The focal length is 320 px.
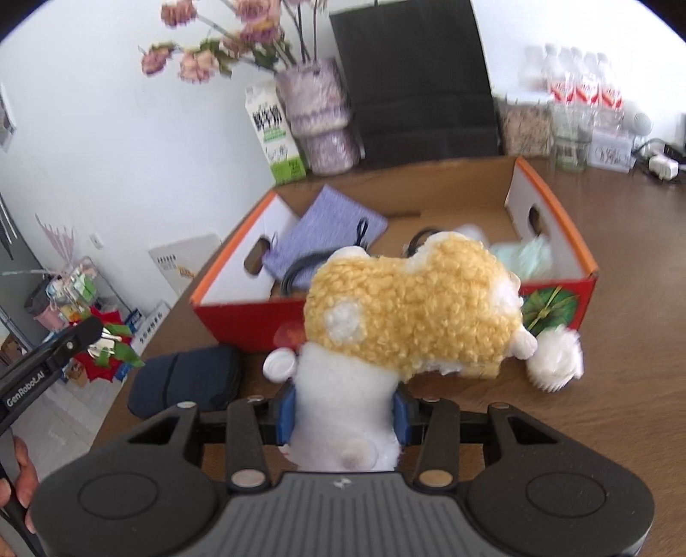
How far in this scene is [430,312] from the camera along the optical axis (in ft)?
0.348

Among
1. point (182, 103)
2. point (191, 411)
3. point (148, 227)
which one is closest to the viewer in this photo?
point (191, 411)

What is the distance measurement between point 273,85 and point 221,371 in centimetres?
58.7

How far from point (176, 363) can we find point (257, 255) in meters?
0.154

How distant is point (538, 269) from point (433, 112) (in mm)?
418

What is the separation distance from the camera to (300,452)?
0.108 m

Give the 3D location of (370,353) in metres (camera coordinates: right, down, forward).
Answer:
(0.010, 0.016, 0.116)

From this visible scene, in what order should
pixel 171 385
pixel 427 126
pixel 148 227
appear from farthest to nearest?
pixel 148 227, pixel 427 126, pixel 171 385

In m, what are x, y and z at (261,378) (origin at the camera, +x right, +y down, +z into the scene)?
(-0.075, 0.063, 0.281)

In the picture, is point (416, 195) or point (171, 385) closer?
point (171, 385)

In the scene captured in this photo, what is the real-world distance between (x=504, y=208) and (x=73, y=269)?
186.5 cm

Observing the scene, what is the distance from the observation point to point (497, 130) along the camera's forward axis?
1.489 ft

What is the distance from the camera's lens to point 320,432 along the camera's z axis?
0.106m

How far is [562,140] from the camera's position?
1.309 ft

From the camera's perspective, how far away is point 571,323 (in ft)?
0.635

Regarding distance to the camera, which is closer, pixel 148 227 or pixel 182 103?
pixel 182 103

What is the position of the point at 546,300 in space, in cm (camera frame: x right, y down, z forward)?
(13.7, -0.6, 18.4)

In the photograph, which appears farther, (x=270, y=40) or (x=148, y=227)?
(x=148, y=227)

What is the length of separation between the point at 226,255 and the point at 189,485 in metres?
0.301

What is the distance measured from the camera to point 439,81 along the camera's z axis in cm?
42.7

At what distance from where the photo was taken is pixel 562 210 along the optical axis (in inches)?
8.73

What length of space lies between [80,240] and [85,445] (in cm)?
109.3

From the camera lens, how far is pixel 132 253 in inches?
46.47
